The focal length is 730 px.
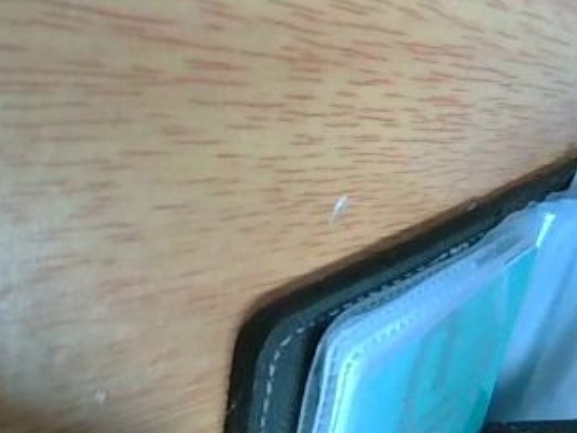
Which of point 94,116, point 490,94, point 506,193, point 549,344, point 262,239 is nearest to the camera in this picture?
point 94,116

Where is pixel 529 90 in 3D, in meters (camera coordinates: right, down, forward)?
(0.038, -0.020, 0.128)

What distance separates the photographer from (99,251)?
0.07m

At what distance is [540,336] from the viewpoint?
16.8cm

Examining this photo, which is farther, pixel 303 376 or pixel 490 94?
pixel 490 94

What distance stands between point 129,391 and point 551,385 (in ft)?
0.48

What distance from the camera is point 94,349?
0.229 ft

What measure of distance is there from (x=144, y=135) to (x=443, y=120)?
5.5 centimetres

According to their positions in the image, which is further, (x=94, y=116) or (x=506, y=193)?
(x=506, y=193)

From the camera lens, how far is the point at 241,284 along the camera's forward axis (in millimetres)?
85

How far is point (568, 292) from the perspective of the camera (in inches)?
6.69

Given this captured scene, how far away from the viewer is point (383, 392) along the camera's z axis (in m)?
0.11

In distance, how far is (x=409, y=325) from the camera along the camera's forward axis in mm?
108

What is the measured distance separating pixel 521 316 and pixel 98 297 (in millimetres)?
104

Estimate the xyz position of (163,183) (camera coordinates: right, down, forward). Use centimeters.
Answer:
(-1.2, -0.3, 6.9)

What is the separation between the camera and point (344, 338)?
0.10 m

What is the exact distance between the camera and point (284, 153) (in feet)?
0.27

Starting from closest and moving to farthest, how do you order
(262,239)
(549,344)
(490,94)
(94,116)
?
(94,116)
(262,239)
(490,94)
(549,344)

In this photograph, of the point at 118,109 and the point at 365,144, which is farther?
the point at 365,144

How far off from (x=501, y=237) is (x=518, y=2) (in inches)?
1.53

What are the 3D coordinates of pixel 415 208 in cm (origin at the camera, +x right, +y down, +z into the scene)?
(1.8, -0.1, 11.2)

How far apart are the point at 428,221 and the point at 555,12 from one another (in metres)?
0.04
